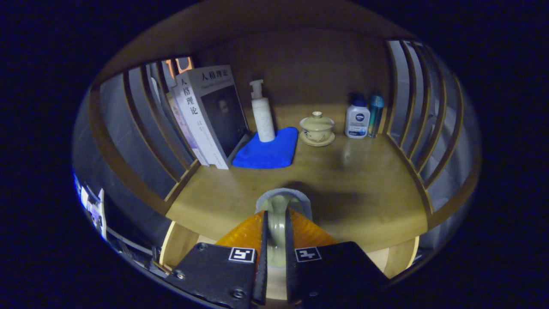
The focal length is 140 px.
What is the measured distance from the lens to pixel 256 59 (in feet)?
0.83

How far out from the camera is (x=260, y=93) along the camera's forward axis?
0.30 metres

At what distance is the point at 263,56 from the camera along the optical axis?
0.25 metres

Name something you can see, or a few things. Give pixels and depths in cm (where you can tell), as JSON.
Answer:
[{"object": "pale cup", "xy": [279, 206]}, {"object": "white pump bottle", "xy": [263, 112], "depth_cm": 31.5}]

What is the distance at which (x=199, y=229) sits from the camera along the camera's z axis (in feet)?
0.59

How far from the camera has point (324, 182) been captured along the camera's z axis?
239 millimetres

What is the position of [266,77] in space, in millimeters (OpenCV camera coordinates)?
(-28, -227, 289)

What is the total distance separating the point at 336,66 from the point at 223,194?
1.355 ft

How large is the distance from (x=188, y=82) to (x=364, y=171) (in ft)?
1.26

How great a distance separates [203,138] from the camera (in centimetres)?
25.8

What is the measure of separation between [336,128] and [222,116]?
299 mm

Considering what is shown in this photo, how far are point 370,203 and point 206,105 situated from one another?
0.35m

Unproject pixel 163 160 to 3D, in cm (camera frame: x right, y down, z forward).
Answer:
(-25.1, 0.9, 22.1)

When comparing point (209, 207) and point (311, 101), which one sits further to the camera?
point (311, 101)

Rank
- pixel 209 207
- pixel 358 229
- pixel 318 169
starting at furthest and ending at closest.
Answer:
pixel 318 169, pixel 209 207, pixel 358 229

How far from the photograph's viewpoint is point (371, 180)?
0.22 meters

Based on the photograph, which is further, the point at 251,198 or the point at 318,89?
the point at 318,89

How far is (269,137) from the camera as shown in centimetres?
35.1
